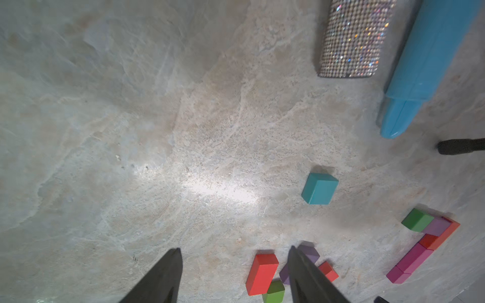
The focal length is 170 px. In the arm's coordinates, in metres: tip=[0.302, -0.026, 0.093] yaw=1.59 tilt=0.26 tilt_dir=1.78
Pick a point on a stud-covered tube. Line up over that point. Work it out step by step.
Stud-covered tube: pixel (354, 40)
Where the gripper would land: (215, 179)
Offset right in the picture ~ 0.091 m
Offset up in the picture ~ 0.105 m
Picture right, in the arm's axes = (cos(yaw), sin(yaw)) = (cos(1.59), sin(1.59)) = (-0.019, 1.000)
Picture up, in the arm's axes = (-sin(yaw), cos(yaw)) = (-1.000, -0.019)
Move = offset right * picture right + offset up * picture up = 0.091 * (-0.019, 1.000) + 0.105 * (-1.000, -0.019) = (-0.107, 0.089) m
New position = tip + move = (0.302, -0.026) + (-0.107, 0.089) = (0.195, 0.063) m
Length of the move = sqrt((-0.107)**2 + 0.089**2) = 0.139 m
Lined up to begin with (within 0.02 m)? 0.139 >= 0.02, so no
